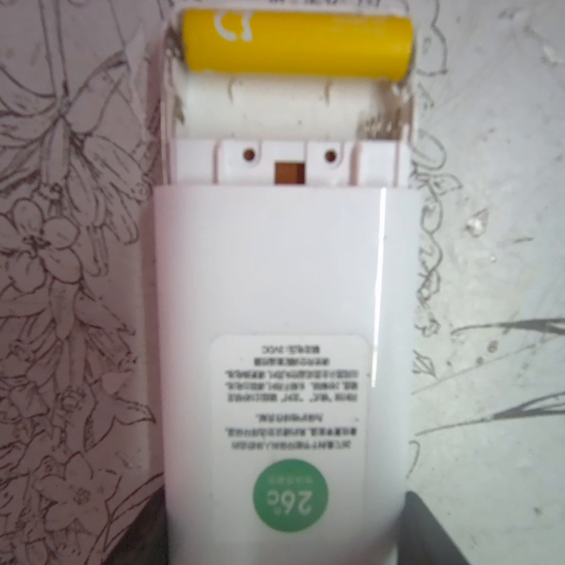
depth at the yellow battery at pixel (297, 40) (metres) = 0.074
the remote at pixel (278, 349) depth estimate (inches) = 3.0
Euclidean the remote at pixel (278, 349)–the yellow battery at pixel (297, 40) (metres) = 0.056
